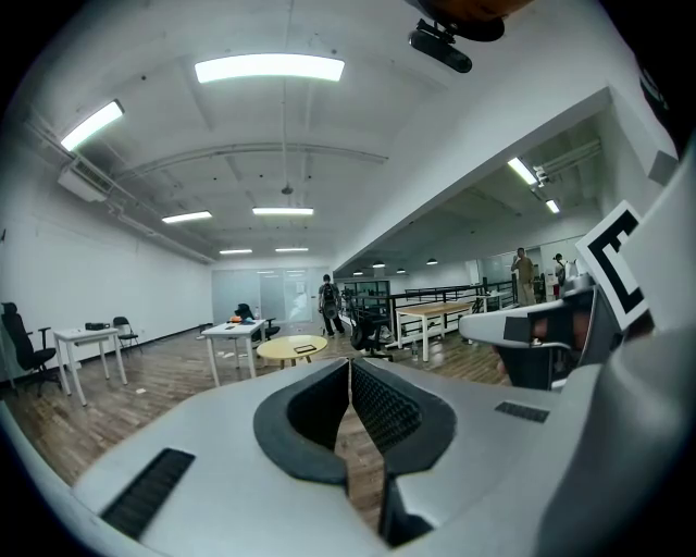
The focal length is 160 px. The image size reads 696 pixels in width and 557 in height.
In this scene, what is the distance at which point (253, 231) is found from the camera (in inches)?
229.29

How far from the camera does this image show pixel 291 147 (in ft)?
6.799

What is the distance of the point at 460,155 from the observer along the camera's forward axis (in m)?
1.284

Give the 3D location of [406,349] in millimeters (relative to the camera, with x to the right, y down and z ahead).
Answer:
(1021, 1322, 2815)

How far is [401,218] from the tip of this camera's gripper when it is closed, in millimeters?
2597

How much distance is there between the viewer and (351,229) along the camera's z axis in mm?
4663

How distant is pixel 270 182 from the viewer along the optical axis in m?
3.220

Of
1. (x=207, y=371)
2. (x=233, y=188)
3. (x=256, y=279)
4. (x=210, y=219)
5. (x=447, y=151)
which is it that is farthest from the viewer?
(x=256, y=279)

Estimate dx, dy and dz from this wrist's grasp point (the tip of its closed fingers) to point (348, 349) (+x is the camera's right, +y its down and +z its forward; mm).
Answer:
(-52, 1377, 3021)

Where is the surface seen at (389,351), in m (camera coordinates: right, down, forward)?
(0.707, 1.337, 2.796)

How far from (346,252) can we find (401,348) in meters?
3.452

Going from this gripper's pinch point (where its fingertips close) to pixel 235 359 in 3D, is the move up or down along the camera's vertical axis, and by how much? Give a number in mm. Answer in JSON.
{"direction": "down", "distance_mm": 1298}

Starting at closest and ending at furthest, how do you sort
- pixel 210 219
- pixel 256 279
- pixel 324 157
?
pixel 324 157
pixel 210 219
pixel 256 279

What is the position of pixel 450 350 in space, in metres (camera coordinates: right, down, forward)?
(1.733, 1.263, 2.470)

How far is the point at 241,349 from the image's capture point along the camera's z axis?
3.069 meters

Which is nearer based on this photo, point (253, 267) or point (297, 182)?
point (297, 182)

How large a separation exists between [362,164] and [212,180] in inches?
128.64

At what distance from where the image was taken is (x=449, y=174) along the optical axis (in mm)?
1471

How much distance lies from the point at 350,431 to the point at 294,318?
5324 mm

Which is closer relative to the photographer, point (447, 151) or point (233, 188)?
point (447, 151)

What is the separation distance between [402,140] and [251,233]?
239.66 inches

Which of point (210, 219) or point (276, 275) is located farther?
point (276, 275)

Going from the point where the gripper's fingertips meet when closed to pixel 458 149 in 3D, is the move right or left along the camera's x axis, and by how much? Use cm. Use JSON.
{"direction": "right", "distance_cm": 112.6}

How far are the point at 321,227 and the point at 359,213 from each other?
8.686 ft

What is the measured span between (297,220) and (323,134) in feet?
12.086

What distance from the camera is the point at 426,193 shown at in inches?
72.30

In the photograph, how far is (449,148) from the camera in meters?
1.381
